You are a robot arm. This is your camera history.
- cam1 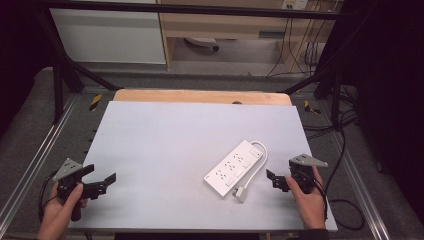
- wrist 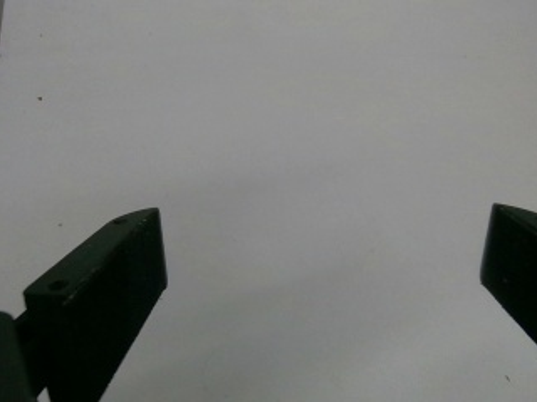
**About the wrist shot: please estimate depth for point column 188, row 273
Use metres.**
0.164 metres.

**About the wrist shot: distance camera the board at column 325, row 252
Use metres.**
0.178 metres.

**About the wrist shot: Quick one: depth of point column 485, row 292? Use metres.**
0.172 metres.

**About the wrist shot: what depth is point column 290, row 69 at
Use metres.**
0.281 metres.

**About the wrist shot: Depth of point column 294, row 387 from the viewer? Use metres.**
0.138 metres.

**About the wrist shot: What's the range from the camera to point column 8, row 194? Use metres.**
0.181 metres.

